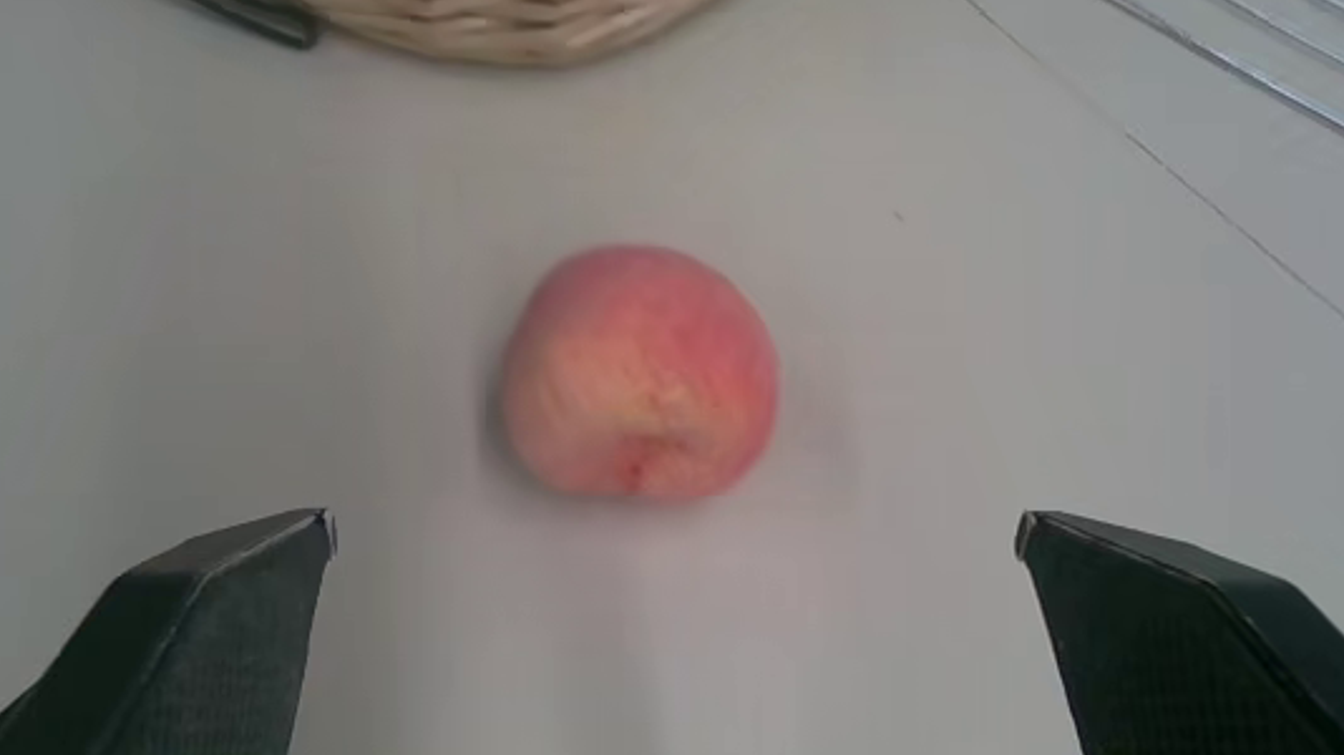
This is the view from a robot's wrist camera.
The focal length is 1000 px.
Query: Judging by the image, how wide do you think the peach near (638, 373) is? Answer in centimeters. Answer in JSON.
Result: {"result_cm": 5.8}
